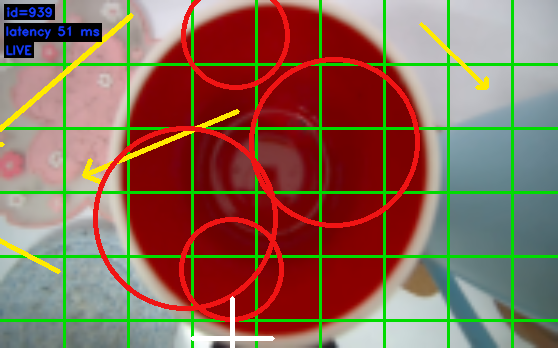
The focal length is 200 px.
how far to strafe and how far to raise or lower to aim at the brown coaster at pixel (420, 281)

10.7 centimeters right, 4.5 centimeters down

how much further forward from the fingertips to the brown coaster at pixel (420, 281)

2.6 centimeters

